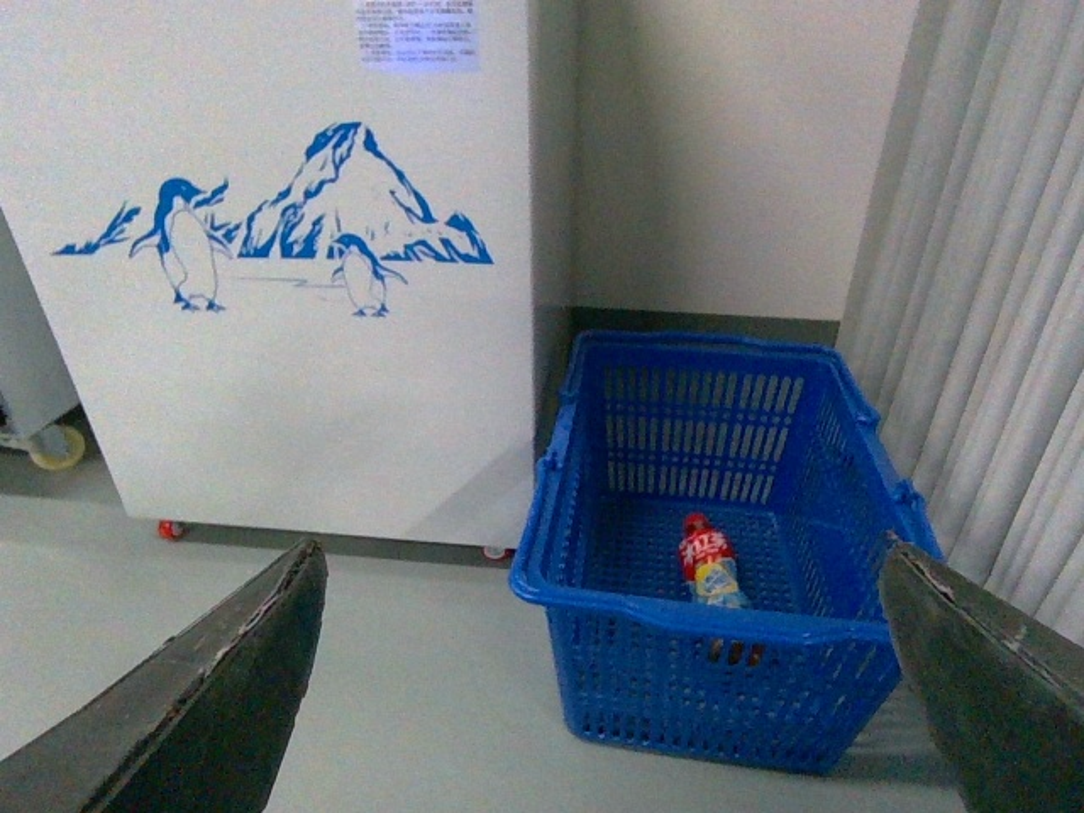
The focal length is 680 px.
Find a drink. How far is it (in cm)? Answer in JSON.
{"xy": [712, 561], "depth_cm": 77.3}
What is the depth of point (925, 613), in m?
0.089
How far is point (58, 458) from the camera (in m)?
0.957
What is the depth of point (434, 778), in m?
0.651
